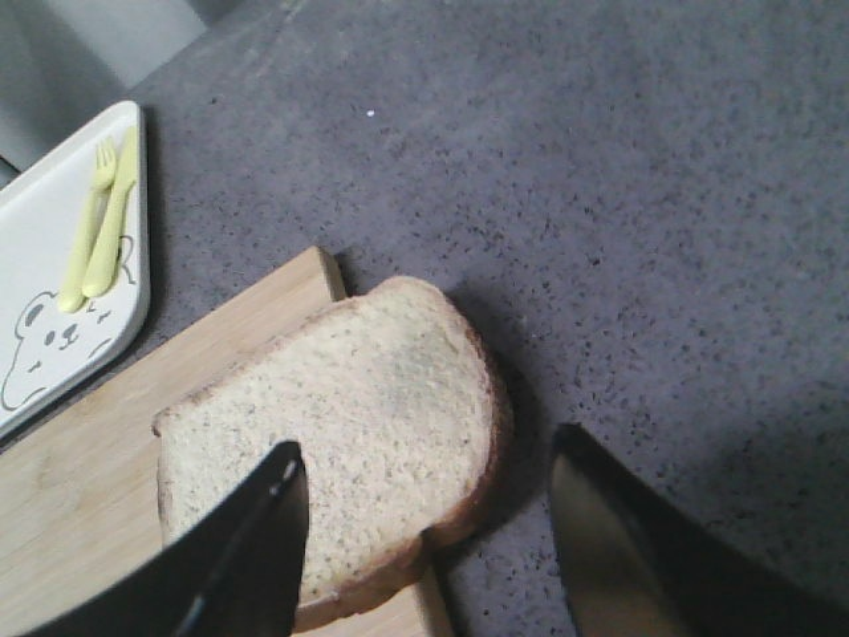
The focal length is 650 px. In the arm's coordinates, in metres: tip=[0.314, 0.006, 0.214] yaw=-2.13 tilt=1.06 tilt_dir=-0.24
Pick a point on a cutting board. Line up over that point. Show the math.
Cutting board: at (77, 481)
Going straight down, the gripper lands at: (621, 594)
Gap right in the picture ≈ -0.238 m
Gap up in the picture ≈ 0.073 m
Picture right, in the arm's axes = (cos(yaw), sin(yaw)) = (cos(-2.13), sin(-2.13)) = (-0.531, -0.848)
Picture up, in the arm's axes = (-sin(yaw), cos(yaw)) = (0.848, -0.531)
Move = gap right * picture right + gap up * picture up = -0.238 * (-0.531, -0.848) + 0.073 * (0.848, -0.531) = (0.188, 0.163) m
Goal = tip + move = (0.314, 0.006) + (0.188, 0.163) = (0.502, 0.169) m
Length of the move = sqrt(0.188^2 + 0.163^2) = 0.249 m
Lined up before moving (within 0.02 m)? 0.249 >= 0.02, so no
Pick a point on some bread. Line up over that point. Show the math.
Bread: at (388, 390)
Going straight down, the gripper lands at: (621, 594)
Gap right in the picture ≈ -0.058 m
Gap up in the picture ≈ 0.066 m
Picture right, in the arm's axes = (cos(yaw), sin(yaw)) = (cos(-2.13), sin(-2.13)) = (-0.531, -0.848)
Picture up, in the arm's axes = (-sin(yaw), cos(yaw)) = (0.848, -0.531)
Move = gap right * picture right + gap up * picture up = -0.058 * (-0.531, -0.848) + 0.066 * (0.848, -0.531) = (0.087, 0.014) m
Goal = tip + move = (0.314, 0.006) + (0.087, 0.014) = (0.401, 0.020) m
Length of the move = sqrt(0.087^2 + 0.014^2) = 0.088 m
Lined up before moving (within 0.02 m)? 0.088 >= 0.02, so no
